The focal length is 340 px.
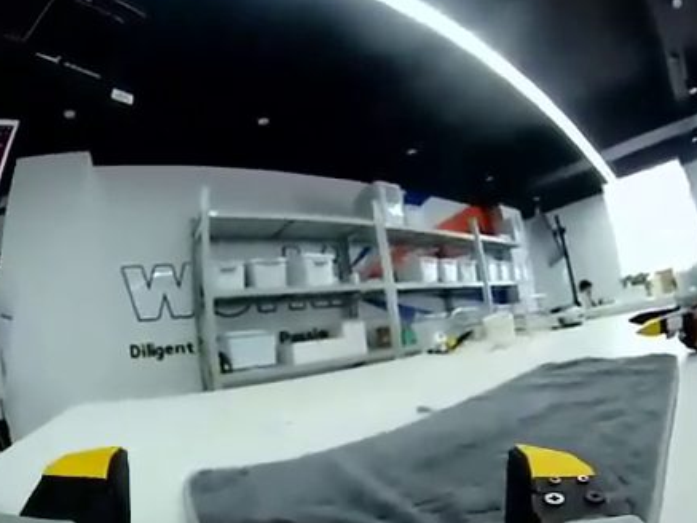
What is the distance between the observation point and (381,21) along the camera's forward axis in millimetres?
1898

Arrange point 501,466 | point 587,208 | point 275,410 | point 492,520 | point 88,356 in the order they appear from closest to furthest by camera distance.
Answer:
point 492,520, point 501,466, point 275,410, point 88,356, point 587,208

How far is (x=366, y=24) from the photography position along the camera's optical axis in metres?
1.91

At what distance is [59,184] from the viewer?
2.03 m

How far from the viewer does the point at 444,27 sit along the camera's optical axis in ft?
5.59

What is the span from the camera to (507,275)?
4.25 metres

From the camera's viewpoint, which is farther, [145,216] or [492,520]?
[145,216]

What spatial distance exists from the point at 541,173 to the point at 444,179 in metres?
1.65

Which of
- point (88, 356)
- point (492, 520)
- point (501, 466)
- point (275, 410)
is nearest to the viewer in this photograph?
point (492, 520)

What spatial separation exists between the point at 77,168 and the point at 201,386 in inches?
87.36

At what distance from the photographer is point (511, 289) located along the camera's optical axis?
4.96m

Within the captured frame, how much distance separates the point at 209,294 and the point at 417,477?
204.8 centimetres

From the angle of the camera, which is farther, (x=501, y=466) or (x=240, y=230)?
(x=240, y=230)

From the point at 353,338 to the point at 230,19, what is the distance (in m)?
2.59

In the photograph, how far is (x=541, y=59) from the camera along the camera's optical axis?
2.33 m

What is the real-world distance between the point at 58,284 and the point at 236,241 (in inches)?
63.42

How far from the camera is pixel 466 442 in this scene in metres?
0.29

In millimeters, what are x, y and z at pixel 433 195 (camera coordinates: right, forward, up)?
(1202, 4664, 953)

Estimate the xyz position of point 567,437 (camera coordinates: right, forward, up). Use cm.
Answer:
(21.8, 24.4, -15.9)

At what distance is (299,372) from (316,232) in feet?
4.09

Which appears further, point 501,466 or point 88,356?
point 88,356

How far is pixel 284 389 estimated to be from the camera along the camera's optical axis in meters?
0.89

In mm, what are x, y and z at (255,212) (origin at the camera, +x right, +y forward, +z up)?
(-678, 2440, 371)
